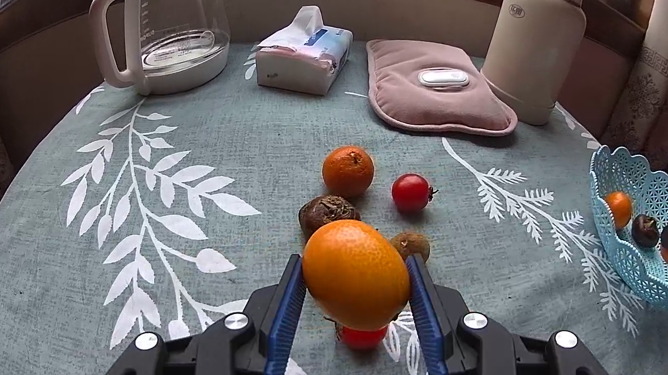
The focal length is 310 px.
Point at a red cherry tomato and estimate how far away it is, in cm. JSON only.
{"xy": [413, 192], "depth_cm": 22.6}
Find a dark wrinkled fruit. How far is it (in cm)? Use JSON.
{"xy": [321, 210], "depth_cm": 20.1}
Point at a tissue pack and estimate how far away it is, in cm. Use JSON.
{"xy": [303, 55], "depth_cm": 32.7}
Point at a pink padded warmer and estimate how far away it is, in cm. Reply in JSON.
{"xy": [402, 101], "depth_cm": 31.6}
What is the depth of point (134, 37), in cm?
27.3
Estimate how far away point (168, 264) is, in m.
0.175
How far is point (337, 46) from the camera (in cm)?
36.3
